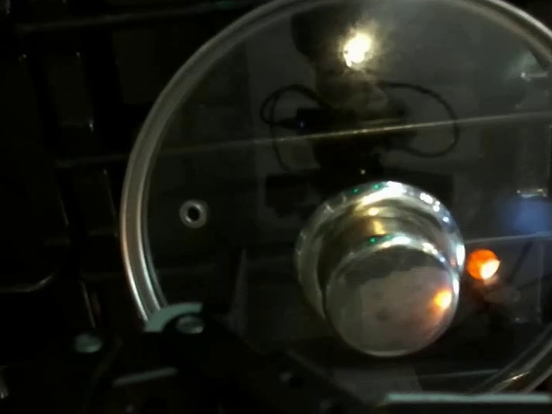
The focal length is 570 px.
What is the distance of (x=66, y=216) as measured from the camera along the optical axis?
25.7 centimetres

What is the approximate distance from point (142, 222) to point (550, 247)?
16.4 cm

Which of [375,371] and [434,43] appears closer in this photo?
[434,43]

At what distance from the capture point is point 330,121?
0.21 meters

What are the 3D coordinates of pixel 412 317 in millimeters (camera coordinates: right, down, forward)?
(44, 36, 184)

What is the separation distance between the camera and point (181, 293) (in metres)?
0.23

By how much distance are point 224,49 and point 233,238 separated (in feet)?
0.24

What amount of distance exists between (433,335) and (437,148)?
0.240 feet

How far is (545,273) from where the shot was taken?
0.24m

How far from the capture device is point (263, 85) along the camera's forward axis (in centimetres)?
20.6

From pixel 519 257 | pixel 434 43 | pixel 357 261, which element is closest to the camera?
pixel 357 261

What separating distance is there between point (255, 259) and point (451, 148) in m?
0.09

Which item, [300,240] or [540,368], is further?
[540,368]

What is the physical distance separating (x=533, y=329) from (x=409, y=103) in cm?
11.6

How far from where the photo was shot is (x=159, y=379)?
0.369 feet

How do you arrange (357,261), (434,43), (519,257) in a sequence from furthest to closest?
(519,257) → (434,43) → (357,261)

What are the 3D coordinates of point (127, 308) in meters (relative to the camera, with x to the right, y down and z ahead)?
(-0.072, 0.049, 0.277)

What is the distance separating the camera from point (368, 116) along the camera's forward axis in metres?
0.21

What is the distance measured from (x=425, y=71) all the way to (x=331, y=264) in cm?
8.0

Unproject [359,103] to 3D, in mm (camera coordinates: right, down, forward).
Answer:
(31, -38, 211)

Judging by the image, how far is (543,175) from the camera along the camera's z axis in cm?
22.0

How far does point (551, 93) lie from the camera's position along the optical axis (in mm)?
205

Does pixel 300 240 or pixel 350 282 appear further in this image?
pixel 300 240
